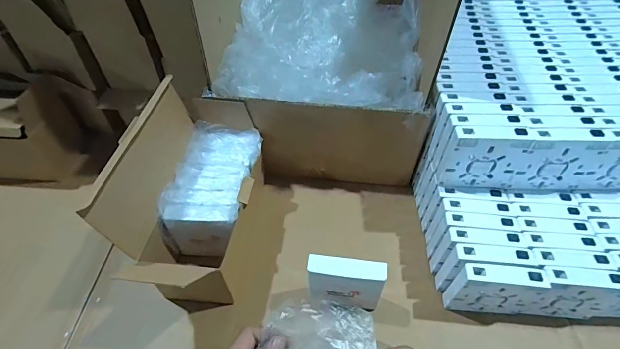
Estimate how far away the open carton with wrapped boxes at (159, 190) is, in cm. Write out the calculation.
Edges: (256, 129), (158, 290)
Physical size ≈ 23.6 cm
Size in pixels = √((256 - 158)² + (290 - 129)²) = 188 px
Focal length ≈ 350 px
Distance from the camera = focal length × physical size / size in pixels = 350 × 23.6 / 188 = 43.9 cm
